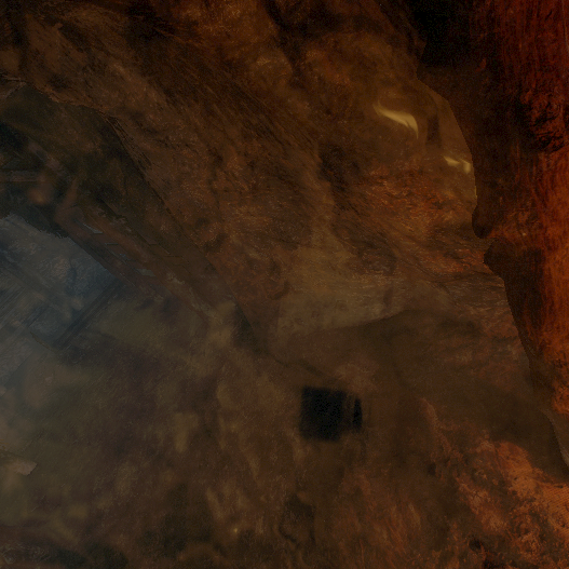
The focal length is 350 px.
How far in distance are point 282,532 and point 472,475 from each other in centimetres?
189

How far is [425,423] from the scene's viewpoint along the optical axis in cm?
358

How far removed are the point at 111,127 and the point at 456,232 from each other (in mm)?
3785

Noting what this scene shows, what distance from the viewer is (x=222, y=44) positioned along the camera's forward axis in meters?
1.71

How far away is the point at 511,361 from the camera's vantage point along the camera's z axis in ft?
11.6

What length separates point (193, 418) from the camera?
213 inches

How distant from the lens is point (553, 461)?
293 cm

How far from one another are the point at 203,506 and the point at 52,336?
10.2m

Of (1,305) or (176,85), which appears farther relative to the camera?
(1,305)

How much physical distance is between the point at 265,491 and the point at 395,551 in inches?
58.0

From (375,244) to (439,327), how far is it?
1.41 meters

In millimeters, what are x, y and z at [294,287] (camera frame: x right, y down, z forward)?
(123, 36, 4748)

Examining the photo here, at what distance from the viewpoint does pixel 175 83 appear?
2.67m

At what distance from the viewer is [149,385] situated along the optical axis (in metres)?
6.68

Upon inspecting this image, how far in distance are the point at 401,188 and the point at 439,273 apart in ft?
4.04

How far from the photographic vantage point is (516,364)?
3.50 m

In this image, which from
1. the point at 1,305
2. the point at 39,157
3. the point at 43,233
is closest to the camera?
the point at 39,157

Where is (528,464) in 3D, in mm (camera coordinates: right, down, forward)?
(1977, 1460, 2976)

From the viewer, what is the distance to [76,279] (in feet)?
42.0

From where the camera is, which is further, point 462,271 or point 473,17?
point 462,271

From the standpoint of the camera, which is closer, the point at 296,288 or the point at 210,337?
the point at 296,288

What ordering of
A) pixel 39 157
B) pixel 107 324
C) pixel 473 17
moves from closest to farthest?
pixel 473 17, pixel 39 157, pixel 107 324

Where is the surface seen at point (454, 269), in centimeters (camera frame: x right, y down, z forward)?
(142, -13, 298)
